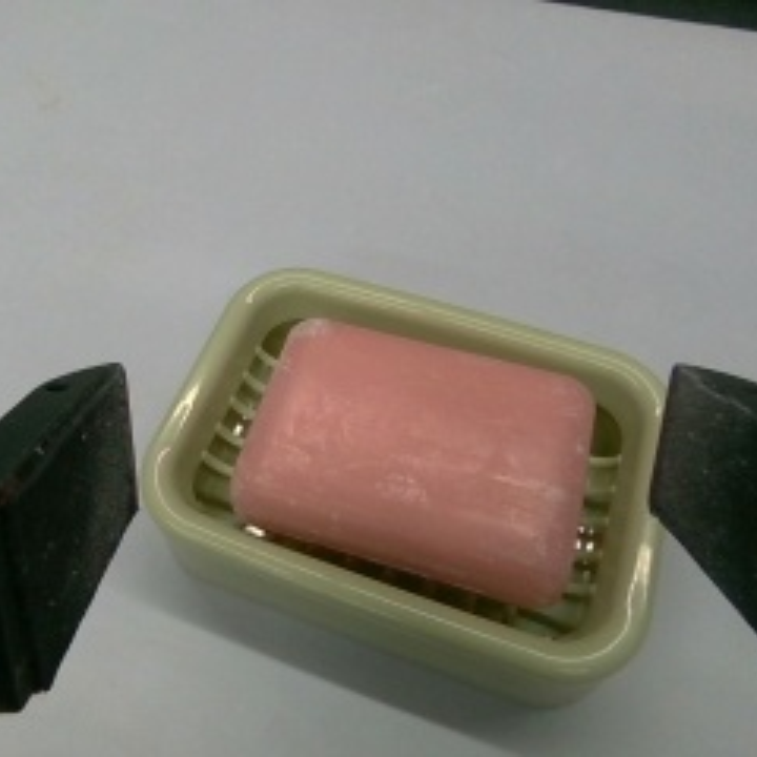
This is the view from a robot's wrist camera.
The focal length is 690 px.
(1) Any idea how wide the pale green soap dish at (531, 654) is? Use a full sentence.
Solution: To fit around the pale green soap dish at (531, 654), the fingers should spread 11.9 centimetres.
(2) camera to the pale green soap dish at (531, 654) distance pls
Use a full sentence.
Solution: From the look of it, the pale green soap dish at (531, 654) is 14.2 centimetres from the camera.
